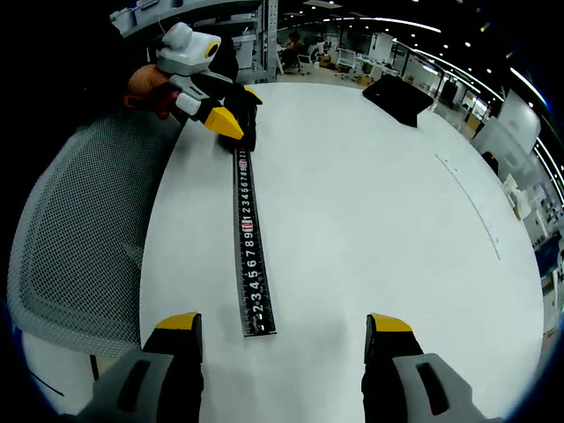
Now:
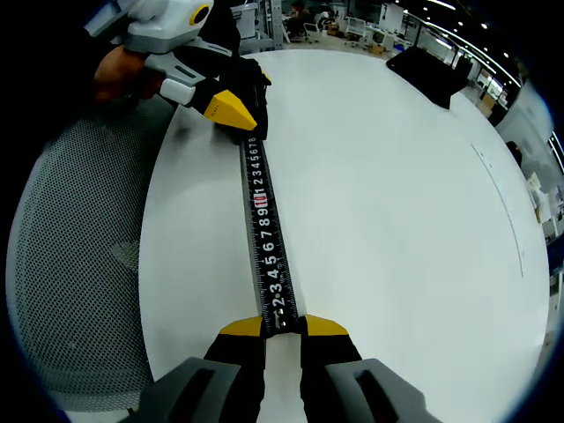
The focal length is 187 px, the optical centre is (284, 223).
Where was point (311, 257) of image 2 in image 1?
[285, 228]
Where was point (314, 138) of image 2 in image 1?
[292, 152]
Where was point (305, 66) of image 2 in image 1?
[292, 98]
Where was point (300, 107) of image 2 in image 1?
[284, 131]
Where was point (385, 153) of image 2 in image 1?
[348, 162]
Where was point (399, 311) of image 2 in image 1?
[362, 274]
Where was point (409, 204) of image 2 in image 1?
[366, 196]
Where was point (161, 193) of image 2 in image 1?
[172, 186]
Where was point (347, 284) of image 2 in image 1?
[313, 248]
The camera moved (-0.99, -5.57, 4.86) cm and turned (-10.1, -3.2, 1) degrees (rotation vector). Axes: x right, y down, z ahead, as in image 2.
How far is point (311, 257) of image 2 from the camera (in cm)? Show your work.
Match in image 1: (285, 228)
Lens distortion: small
Without the rotation = (285, 228) rotated by (10.1, 3.2, -1) degrees = (295, 195)
Shift in y = 195 - 257 = -62 px
Pixels from centre = 195 - 223 = -28 px
Depth = (focal length · move down - pixels from centre · move ahead) / shift = (187 · (-5.57) - (-28) · 4.86) / (-62) = (-1041.59 - (-136.08)) / (-62) = -905.51 / (-62) = 14.6 cm
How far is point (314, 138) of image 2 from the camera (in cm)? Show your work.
Match in image 1: (292, 152)
Lens distortion: too large to triangulate
Depth by eye ≈ 19.4 cm
